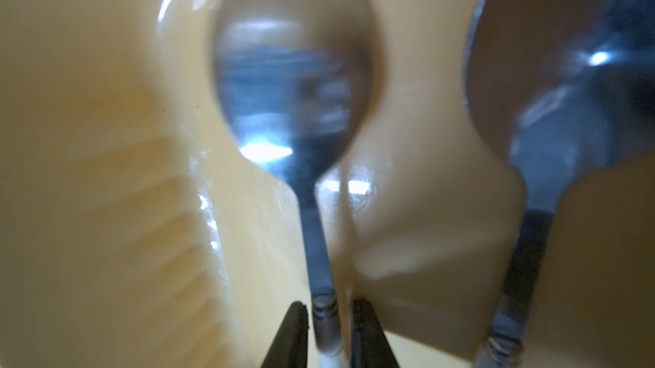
[request] pointing at the spoon at (294, 49): required horizontal and vertical move
1) left: 0.9 cm / up: 8.0 cm
2) left: 0.9 cm / down: 8.0 cm
[reply] 1)
[request] tcp to the spoon at (294, 49) along the approach axis, how far
1) 2.2 cm
2) 1.1 cm
[reply] 2)
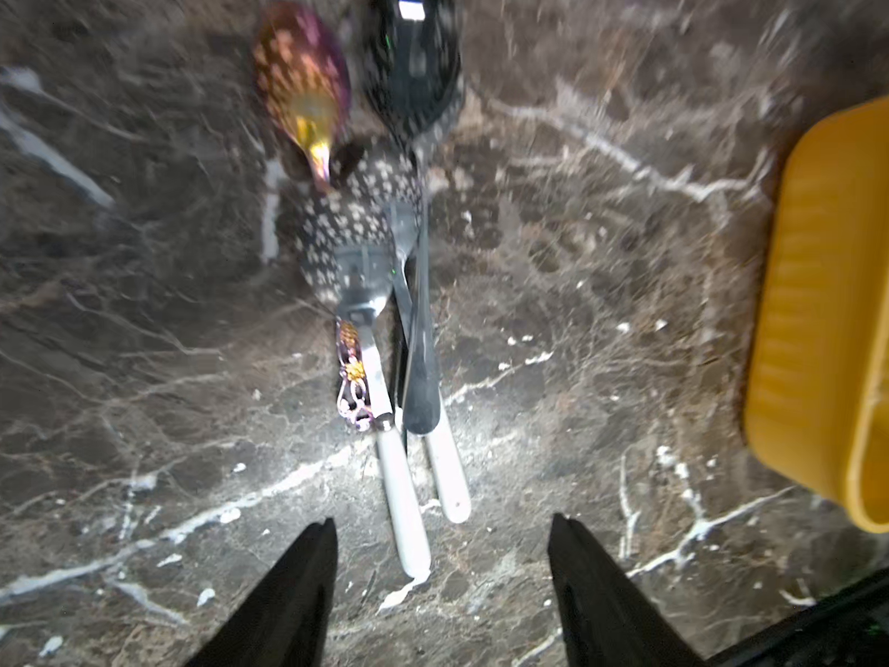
[request] tcp to the yellow storage box at (863, 394) along the approach axis, how far
1) 5.6 cm
2) 3.2 cm
3) 9.7 cm
4) 16.8 cm
[reply] 3)
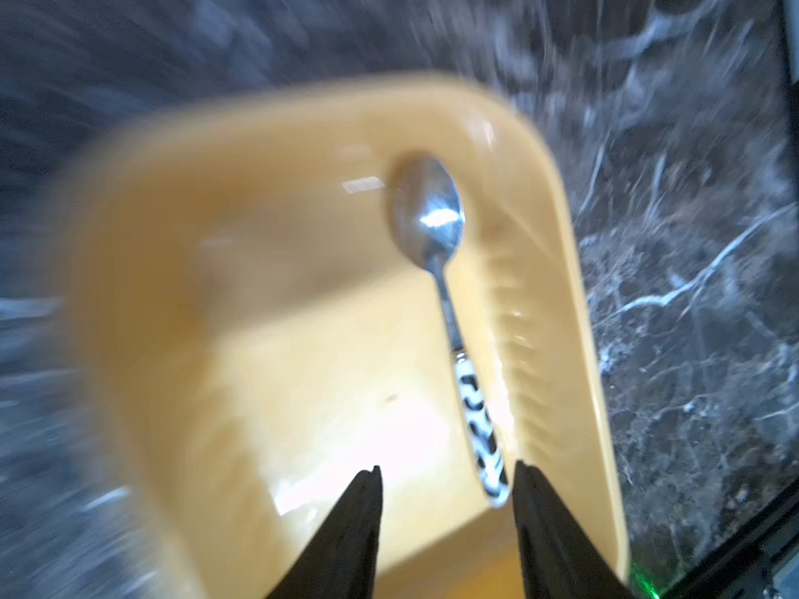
[request] tcp to the steel spoon at (425, 210) along the approach axis, how far
1) 10.4 cm
2) 75.4 cm
3) 39.0 cm
4) 20.2 cm
[reply] 1)
